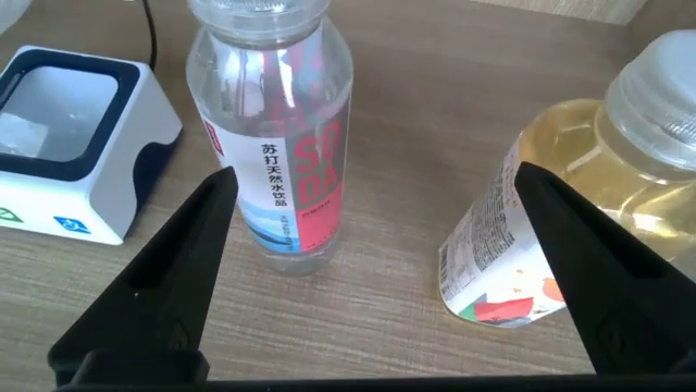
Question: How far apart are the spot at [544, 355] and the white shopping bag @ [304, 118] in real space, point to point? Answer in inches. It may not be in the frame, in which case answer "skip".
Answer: skip

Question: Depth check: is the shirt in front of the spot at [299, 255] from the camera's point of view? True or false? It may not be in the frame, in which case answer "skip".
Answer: skip

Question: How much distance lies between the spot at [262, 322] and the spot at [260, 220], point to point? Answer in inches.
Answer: ~3.4 inches

